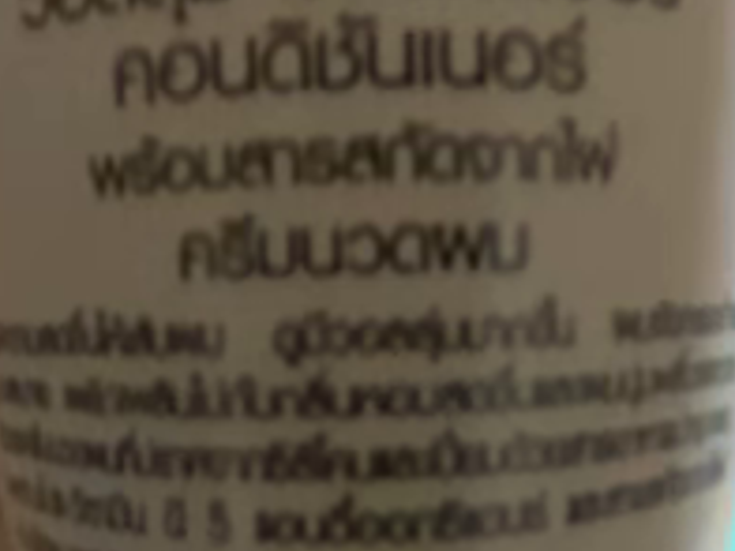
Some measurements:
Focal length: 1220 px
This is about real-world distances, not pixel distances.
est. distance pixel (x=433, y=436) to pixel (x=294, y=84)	0.6 inches.
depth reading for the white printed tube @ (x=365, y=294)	2.0 inches.
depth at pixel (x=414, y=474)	2.0 inches.
